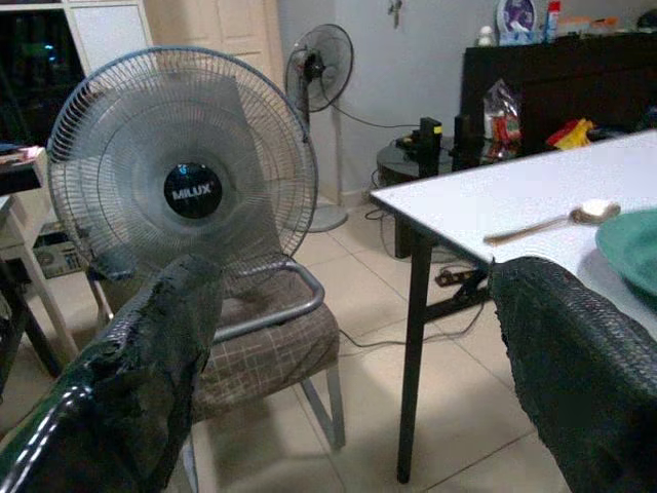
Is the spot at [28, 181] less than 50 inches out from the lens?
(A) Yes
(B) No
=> A
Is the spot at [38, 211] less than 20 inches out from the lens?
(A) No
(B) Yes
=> A
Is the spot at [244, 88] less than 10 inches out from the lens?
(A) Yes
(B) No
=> B
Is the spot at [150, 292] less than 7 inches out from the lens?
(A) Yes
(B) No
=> A
